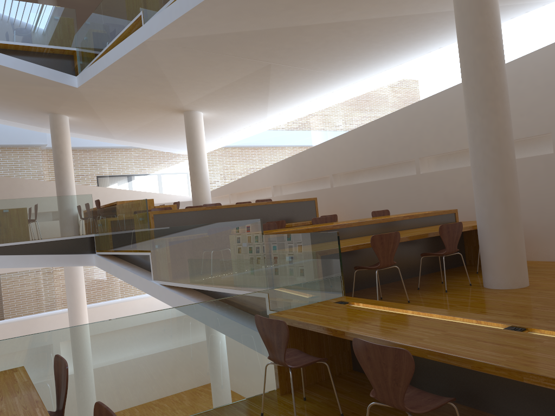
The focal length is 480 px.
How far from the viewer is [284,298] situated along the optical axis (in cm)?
377

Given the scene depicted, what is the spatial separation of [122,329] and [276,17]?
4.36 m

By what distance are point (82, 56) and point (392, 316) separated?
8.11 m

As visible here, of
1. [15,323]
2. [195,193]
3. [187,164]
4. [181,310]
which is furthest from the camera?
[187,164]

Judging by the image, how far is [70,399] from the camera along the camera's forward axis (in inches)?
118

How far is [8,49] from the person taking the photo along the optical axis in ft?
29.0

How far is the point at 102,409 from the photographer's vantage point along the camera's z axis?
1.83 m

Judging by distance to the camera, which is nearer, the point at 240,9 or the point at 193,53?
the point at 240,9

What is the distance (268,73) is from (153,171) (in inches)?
299

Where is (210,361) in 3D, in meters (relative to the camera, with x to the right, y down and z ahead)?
(-0.48, 1.10, 3.45)

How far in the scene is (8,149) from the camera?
1262cm

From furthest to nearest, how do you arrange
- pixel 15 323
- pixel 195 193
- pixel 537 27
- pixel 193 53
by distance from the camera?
pixel 15 323, pixel 195 193, pixel 193 53, pixel 537 27

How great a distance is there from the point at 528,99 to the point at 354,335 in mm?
4970

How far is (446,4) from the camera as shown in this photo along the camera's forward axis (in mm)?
5838

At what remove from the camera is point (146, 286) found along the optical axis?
23.8 feet

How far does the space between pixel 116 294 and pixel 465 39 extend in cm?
1193

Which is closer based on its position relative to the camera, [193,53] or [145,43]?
[145,43]

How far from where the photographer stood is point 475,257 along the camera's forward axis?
6.53 m

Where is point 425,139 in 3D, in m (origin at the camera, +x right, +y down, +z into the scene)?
(2.37, -1.10, 7.71)

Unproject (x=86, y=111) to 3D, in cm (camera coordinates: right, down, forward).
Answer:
(-437, -220, 1098)

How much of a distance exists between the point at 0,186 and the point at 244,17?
30.7 feet

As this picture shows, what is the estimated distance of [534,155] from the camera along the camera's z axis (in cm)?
650

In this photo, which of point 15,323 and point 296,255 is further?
point 15,323
